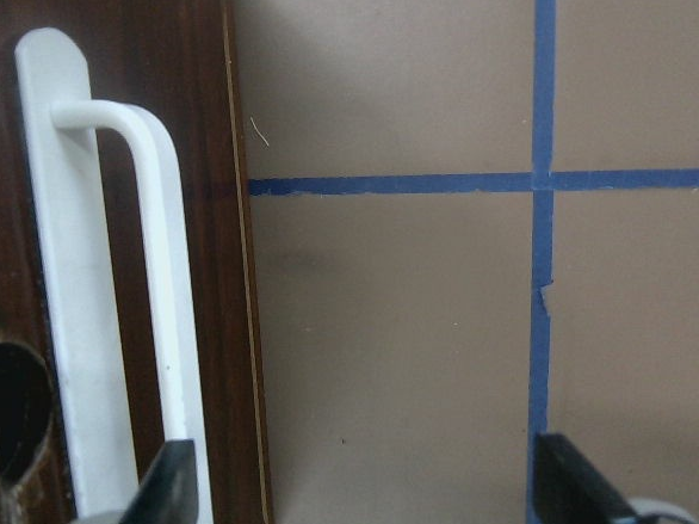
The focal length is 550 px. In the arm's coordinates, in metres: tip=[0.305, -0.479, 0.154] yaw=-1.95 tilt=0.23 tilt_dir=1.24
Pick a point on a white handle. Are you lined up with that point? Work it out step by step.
White handle: pixel (61, 117)
Going straight down, the gripper lands at: (404, 320)
Gap right in the picture ≈ -0.083 m
Gap up in the picture ≈ 0.097 m
Picture right, in the arm's axes = (cos(yaw), sin(yaw)) = (cos(-1.95), sin(-1.95)) = (-0.370, -0.929)
Picture up, in the arm's axes = (-sin(yaw), cos(yaw)) = (0.929, -0.370)
Move = gap right * picture right + gap up * picture up = -0.083 * (-0.370, -0.929) + 0.097 * (0.929, -0.370) = (0.121, 0.041) m
Target = tip + move = (0.305, -0.479) + (0.121, 0.041) = (0.426, -0.438) m
Length of the move = sqrt(0.121^2 + 0.041^2) = 0.128 m
Lined up (within 0.02 m)? 0.128 >= 0.02, so no
